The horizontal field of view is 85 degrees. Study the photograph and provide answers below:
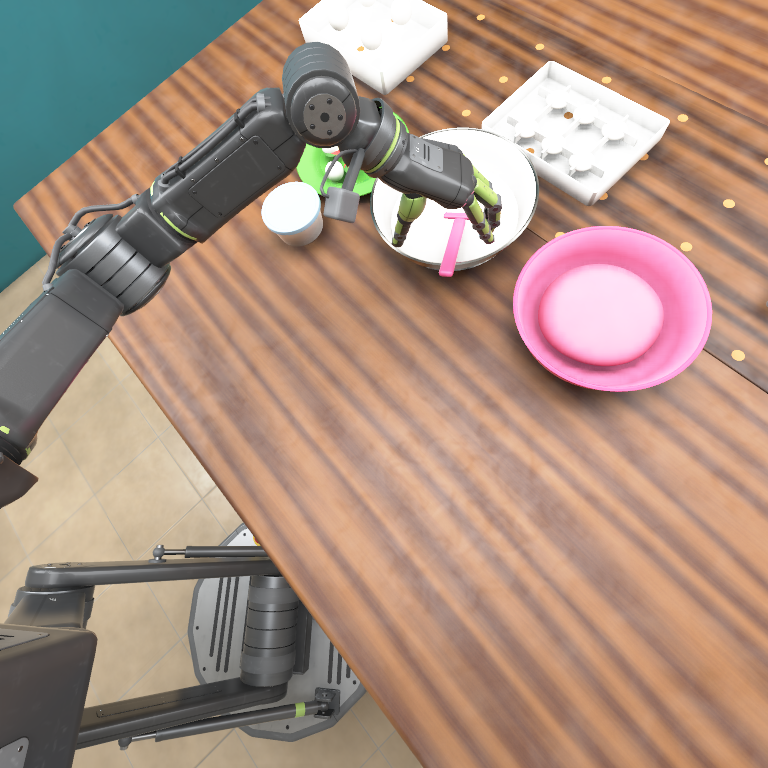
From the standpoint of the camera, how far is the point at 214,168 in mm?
395

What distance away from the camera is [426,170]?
0.433 m

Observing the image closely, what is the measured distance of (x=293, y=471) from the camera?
632 mm

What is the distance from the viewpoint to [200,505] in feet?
4.649

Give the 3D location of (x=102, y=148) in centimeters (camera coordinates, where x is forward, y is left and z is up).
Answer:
(92.4, 62.5, 52.3)

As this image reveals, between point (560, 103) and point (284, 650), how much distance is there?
1221mm

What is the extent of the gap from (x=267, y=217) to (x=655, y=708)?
869 mm

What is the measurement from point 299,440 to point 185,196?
1.197 ft

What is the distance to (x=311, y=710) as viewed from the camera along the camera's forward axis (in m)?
0.915

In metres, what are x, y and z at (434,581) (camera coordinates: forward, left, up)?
(0.555, -0.067, -0.264)

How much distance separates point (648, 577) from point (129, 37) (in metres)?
2.292

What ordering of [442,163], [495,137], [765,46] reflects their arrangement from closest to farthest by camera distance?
[442,163]
[495,137]
[765,46]

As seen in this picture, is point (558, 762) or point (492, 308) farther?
point (492, 308)

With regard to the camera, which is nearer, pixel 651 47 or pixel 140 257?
pixel 140 257

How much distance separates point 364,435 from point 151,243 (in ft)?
1.202

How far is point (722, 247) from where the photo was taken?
0.620m

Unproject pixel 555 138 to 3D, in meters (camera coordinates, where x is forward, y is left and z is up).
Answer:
(0.696, -0.287, 0.411)

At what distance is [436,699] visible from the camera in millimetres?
515

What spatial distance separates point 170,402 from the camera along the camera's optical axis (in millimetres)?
703

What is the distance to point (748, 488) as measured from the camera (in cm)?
52.6

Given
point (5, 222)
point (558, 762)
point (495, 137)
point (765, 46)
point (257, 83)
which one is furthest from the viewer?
point (5, 222)

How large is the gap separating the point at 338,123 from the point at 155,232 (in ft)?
0.715

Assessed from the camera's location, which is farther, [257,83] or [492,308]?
[257,83]
